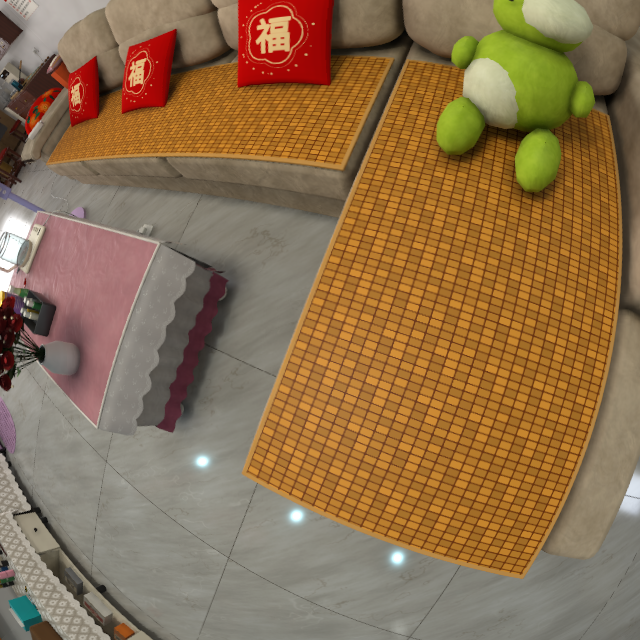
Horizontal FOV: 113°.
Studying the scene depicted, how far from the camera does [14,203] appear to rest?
2471 millimetres

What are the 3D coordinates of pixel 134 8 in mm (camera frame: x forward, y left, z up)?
(797, 843, 1416)

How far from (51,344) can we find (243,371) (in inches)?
27.57

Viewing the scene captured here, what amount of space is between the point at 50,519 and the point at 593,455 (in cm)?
281.5

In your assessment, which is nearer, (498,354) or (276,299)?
(498,354)

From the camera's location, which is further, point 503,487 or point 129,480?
point 129,480

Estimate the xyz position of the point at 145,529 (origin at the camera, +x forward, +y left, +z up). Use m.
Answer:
(1.158, 0.831, -0.997)

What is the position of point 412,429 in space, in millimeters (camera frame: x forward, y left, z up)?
(586, -179, -212)

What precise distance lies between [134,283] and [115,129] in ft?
3.231

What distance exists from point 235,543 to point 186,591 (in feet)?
1.559

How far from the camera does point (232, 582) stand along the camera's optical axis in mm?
1006

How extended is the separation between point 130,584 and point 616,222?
8.178 feet

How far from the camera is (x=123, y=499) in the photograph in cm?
122.1

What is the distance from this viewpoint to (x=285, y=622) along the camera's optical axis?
0.912 metres

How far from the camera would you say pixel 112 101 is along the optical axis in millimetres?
1283

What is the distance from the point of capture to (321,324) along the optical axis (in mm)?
679

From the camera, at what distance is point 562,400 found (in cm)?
51.0

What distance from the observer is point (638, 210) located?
1.558 feet

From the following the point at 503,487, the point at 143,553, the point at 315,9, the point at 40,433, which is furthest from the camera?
the point at 40,433

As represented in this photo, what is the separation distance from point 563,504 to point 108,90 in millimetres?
2723

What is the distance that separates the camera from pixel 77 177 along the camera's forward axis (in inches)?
65.23

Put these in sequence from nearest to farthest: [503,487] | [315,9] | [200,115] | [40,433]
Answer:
[503,487], [315,9], [200,115], [40,433]

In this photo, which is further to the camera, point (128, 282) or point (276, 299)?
point (276, 299)
